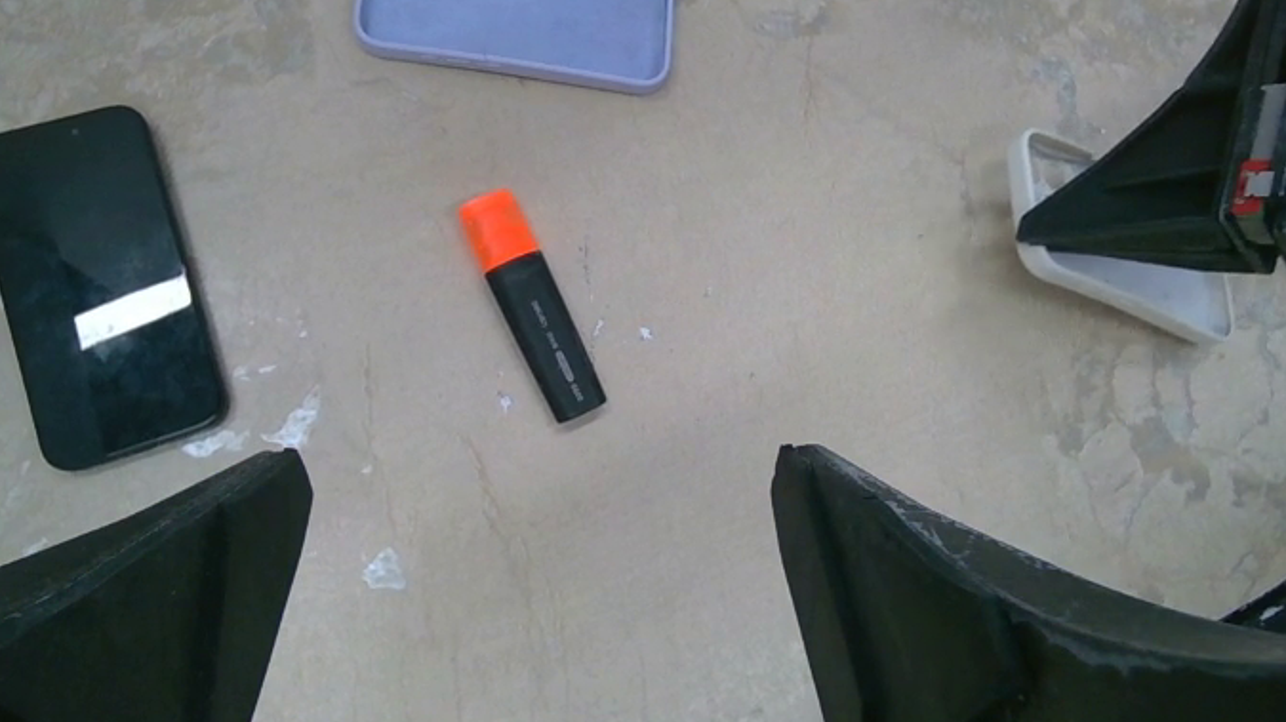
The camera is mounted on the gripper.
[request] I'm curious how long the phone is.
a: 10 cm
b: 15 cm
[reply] b
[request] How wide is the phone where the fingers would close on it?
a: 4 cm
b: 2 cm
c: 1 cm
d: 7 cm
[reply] d
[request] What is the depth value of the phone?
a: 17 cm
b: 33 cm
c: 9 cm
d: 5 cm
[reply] b
